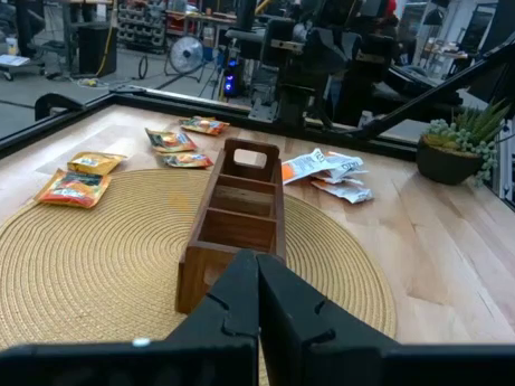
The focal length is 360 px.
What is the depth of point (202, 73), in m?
3.381
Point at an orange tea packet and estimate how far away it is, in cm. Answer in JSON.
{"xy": [202, 124], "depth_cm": 70.1}
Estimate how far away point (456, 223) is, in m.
0.494
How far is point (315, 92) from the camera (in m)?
0.684
